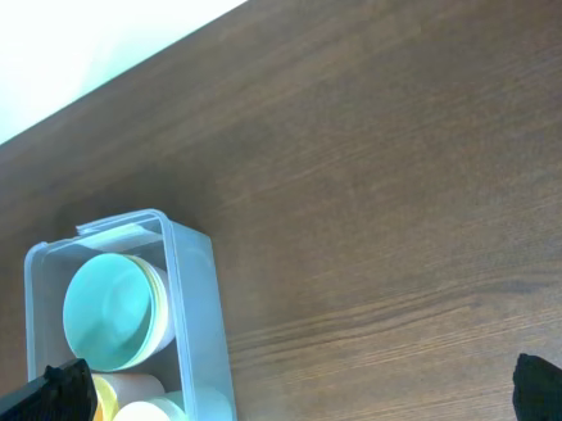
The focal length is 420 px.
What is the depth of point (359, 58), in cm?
44.9
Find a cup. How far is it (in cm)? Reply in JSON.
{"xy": [119, 327], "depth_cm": 47.3}
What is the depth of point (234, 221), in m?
0.472
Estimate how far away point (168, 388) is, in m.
0.468
